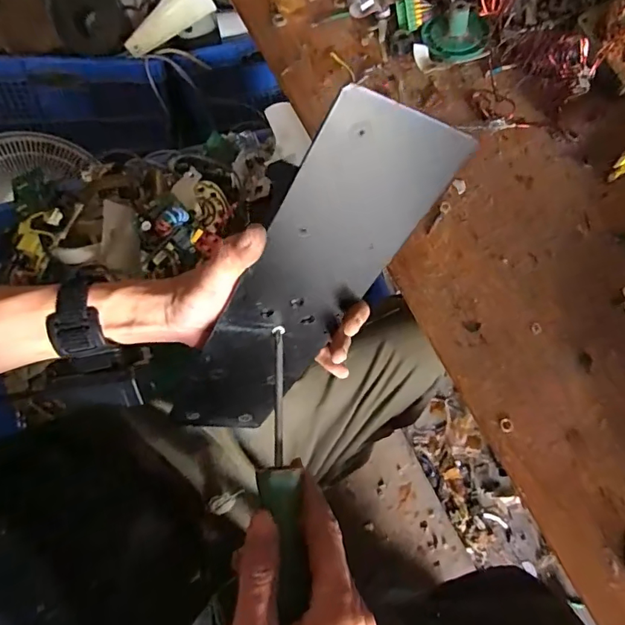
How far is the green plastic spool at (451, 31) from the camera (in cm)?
44.8
